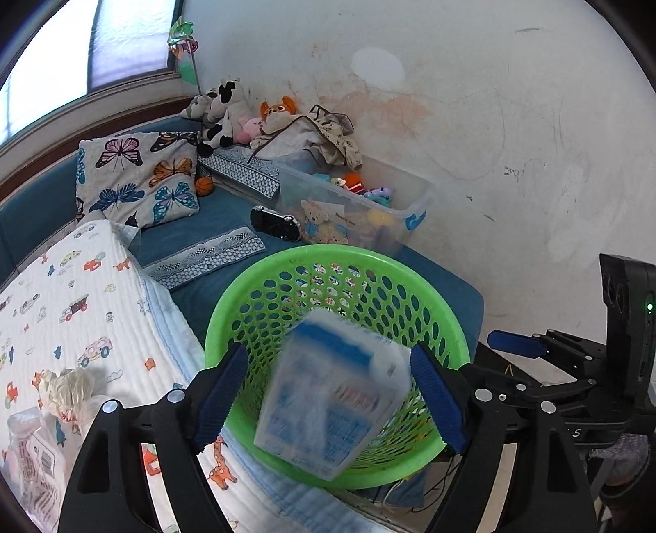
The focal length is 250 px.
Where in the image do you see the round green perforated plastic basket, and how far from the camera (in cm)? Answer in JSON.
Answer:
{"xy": [446, 323], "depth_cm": 26.9}

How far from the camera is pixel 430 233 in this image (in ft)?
2.68

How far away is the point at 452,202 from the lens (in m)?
0.71

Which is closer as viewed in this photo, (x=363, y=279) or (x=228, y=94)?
(x=363, y=279)

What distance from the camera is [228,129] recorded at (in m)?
0.91

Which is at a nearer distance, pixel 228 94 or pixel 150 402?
pixel 150 402

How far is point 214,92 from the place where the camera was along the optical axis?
0.94 metres

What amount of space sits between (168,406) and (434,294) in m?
0.29

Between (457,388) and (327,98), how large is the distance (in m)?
0.99

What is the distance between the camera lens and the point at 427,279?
770 mm

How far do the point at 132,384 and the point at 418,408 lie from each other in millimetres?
306

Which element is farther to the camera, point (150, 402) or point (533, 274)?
point (533, 274)

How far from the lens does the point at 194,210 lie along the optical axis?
88.1cm

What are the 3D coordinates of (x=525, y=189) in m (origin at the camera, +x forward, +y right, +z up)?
(0.532, 0.582, 0.262)

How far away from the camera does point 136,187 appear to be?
0.75 meters

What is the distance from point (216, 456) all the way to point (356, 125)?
0.94m

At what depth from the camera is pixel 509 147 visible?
19.72 inches

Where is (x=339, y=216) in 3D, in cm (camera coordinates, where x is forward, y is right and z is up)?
(66.2, 3.4, 16.8)
